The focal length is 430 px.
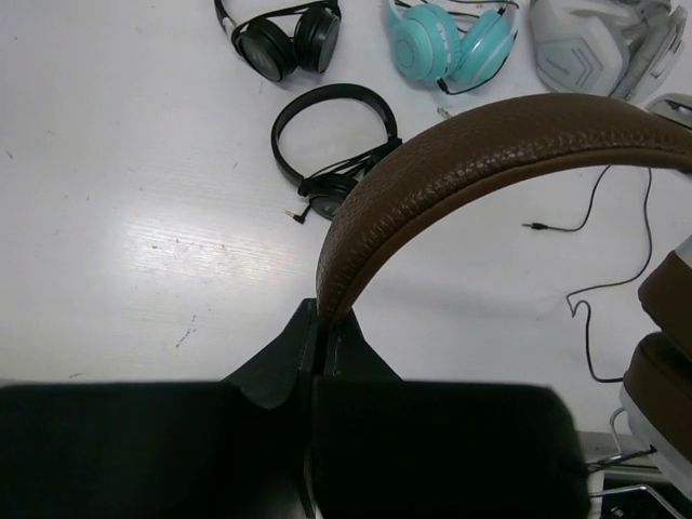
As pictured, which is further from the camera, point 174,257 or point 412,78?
point 412,78

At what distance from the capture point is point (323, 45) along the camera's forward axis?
0.474 metres

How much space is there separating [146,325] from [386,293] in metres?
0.278

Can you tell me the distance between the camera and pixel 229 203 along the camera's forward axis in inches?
19.51

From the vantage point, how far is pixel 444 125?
0.102m

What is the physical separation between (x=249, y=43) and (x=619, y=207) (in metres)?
0.525

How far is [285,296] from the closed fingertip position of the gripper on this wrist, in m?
0.356

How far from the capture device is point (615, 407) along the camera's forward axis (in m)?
0.559

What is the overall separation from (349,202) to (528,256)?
502 mm

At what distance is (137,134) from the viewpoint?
1.587ft

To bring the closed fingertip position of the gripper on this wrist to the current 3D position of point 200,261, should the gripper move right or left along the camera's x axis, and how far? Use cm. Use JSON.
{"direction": "left", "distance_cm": 16.0}

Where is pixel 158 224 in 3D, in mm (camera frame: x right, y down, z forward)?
(-213, -44, 481)

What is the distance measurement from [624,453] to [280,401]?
65.9cm

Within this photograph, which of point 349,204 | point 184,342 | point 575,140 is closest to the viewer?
point 575,140

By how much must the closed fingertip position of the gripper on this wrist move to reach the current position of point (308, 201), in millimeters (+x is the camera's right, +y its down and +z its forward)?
(-36, -86, 330)

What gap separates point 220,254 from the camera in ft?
1.606

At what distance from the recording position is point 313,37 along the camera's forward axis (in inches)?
18.30

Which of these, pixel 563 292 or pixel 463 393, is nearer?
pixel 463 393

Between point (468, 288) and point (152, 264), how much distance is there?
14.90 inches

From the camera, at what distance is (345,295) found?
10.9 centimetres

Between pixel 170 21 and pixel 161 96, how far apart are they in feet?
0.309

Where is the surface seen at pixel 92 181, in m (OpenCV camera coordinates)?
(-0.284, -0.092, 0.472)

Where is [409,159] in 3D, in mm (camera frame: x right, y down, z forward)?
(15, -25, 100)

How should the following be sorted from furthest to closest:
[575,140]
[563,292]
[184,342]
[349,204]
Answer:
1. [563,292]
2. [184,342]
3. [349,204]
4. [575,140]

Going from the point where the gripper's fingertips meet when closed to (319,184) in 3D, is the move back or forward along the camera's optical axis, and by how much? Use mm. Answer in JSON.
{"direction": "forward", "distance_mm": 310}

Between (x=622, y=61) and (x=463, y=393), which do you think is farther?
(x=622, y=61)

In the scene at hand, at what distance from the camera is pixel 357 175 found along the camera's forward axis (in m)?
0.513
